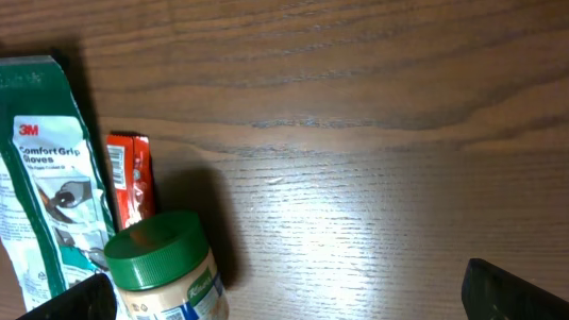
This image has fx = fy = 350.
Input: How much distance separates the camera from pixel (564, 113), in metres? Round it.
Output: approx. 0.18 metres
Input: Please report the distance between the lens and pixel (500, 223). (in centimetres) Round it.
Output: approx. 21 centimetres
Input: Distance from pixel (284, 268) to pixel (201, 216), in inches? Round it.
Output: approx. 3 inches
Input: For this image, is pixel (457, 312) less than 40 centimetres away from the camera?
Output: yep
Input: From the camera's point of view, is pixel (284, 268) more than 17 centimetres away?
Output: yep
